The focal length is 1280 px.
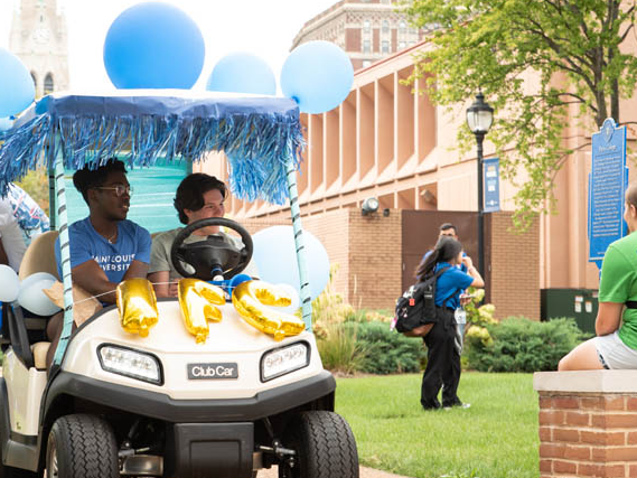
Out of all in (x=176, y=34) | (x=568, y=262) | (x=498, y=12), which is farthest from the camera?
(x=568, y=262)

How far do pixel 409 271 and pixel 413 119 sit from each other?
14.3 meters

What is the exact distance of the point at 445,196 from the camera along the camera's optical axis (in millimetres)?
38947

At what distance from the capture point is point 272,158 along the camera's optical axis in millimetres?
7096

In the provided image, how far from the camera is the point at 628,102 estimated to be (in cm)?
3405

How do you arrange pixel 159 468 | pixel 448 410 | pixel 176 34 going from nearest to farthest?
1. pixel 159 468
2. pixel 176 34
3. pixel 448 410

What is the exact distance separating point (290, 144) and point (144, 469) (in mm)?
1895

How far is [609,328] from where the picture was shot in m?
6.97

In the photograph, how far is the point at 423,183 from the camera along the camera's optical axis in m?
40.9

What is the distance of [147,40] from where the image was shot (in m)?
7.34

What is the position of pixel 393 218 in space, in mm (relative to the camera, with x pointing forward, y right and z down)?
(29897, 1742, -472)

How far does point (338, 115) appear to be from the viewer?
47.6 metres

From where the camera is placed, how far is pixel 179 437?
6.01 meters

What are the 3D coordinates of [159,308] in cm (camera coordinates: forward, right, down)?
(648, -81, 35)

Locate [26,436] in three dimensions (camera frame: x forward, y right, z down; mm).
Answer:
(6992, -1608, 1086)

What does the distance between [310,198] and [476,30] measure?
75.8 ft

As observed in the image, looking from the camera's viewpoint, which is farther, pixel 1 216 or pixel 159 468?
pixel 1 216

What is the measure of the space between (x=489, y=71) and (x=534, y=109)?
2.12 meters

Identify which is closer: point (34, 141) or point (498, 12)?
point (34, 141)

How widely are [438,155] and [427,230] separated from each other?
10.2 metres

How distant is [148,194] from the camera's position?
29.6 ft

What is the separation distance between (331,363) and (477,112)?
15.6ft

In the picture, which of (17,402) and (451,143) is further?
(451,143)
